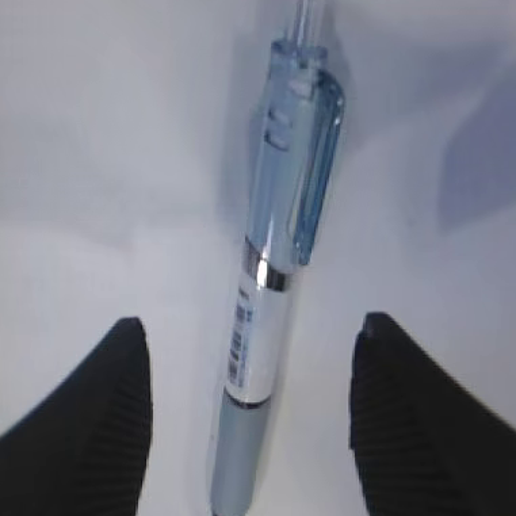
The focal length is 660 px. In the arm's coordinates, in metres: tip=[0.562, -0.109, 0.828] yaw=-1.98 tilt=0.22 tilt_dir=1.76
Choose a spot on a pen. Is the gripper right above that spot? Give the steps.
Pen: at (301, 99)
Going straight down, the gripper lands at: (263, 258)
Offset right in the image ≈ 0.006 m
Offset up in the image ≈ 0.034 m
Image right, in the arm's axes = (cos(yaw), sin(yaw)) = (cos(-1.98), sin(-1.98)) = (-0.398, -0.917)
Image up, in the arm's axes = (-sin(yaw), cos(yaw)) = (0.917, -0.398)
Move = offset right × image right + offset up × image up = 0.006 × (-0.398, -0.917) + 0.034 × (0.917, -0.398) = (0.029, -0.019) m
Goal = tip + move = (0.562, -0.109) + (0.029, -0.019) = (0.591, -0.128) m
Distance to move = √(0.029² + (-0.019)²) = 0.035 m
Lined up (within 0.02 m)? 0.035 ≥ 0.02, so no
